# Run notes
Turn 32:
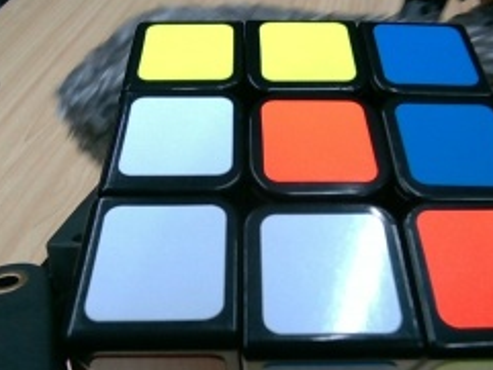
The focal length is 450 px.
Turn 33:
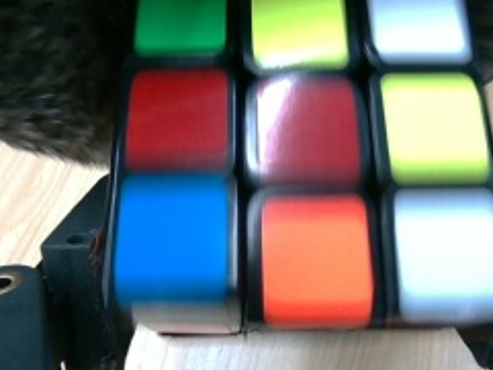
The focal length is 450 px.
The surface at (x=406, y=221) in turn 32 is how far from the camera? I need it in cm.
Approximately 6.9cm
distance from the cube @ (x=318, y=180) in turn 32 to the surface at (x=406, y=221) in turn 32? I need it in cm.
Approximately 1.5cm
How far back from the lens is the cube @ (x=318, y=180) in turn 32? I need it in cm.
Approximately 7.3cm
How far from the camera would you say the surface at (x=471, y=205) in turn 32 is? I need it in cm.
Approximately 7.0cm
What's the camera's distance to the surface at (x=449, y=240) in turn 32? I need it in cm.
Approximately 6.6cm
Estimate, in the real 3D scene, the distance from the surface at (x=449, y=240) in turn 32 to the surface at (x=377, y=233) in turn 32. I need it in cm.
Approximately 1.1cm
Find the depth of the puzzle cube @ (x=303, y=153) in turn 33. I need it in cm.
Approximately 7.4cm
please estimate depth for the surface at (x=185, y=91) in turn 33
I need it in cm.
Approximately 7.8cm
